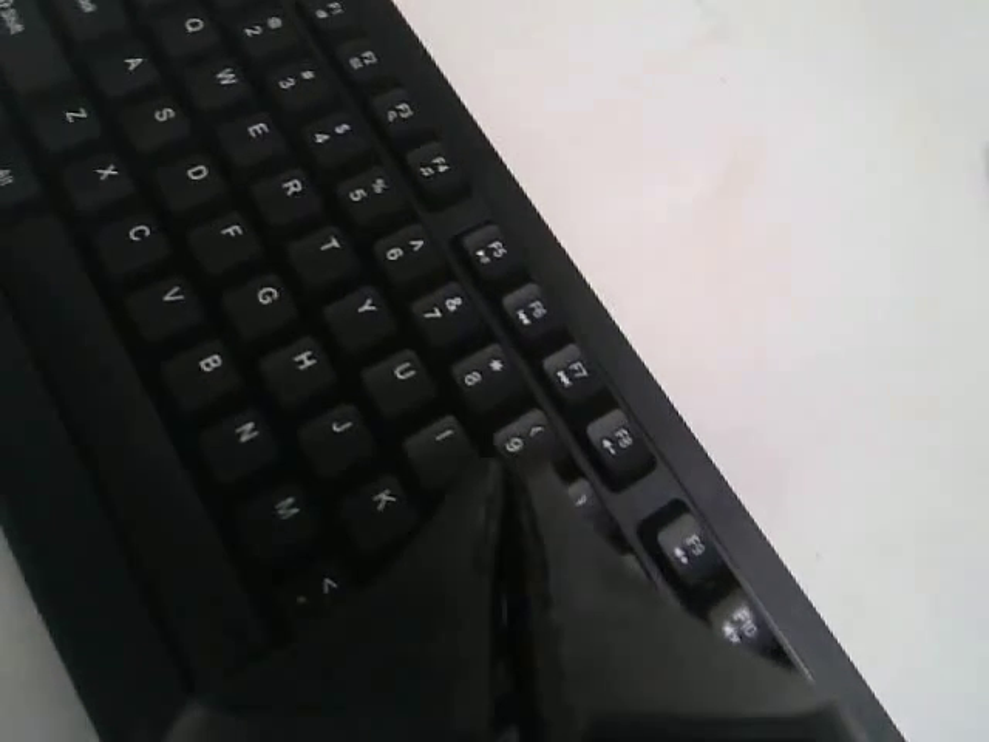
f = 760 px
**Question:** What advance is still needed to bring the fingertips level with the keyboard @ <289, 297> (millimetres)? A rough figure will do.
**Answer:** About 78 millimetres.

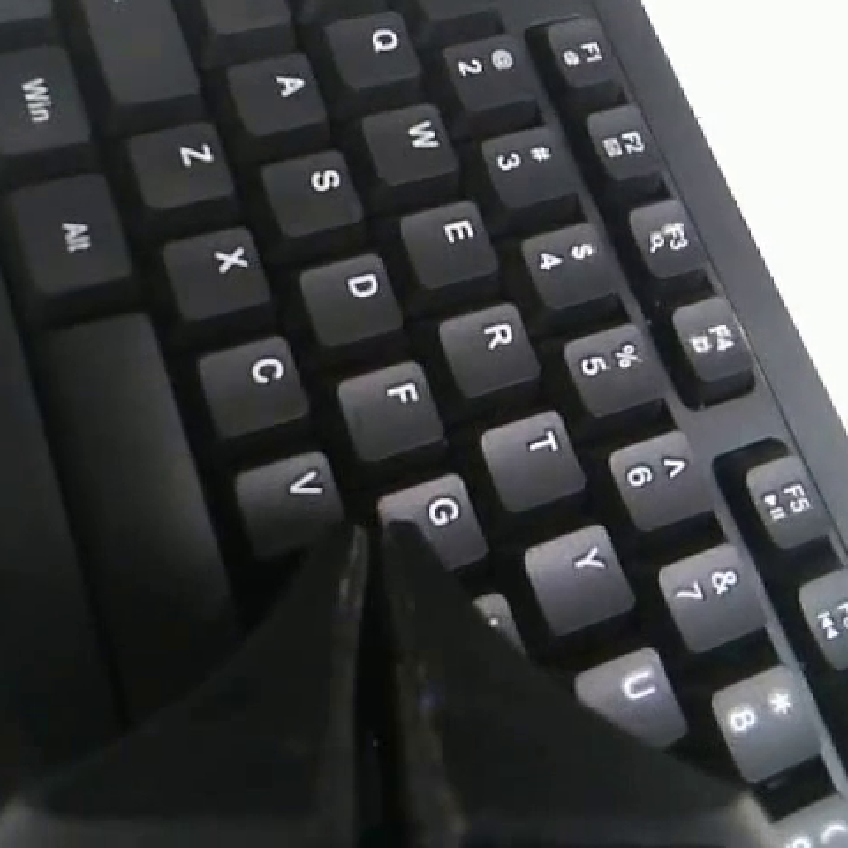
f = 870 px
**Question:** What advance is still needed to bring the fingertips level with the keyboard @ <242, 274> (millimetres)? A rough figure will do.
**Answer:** About 34 millimetres.

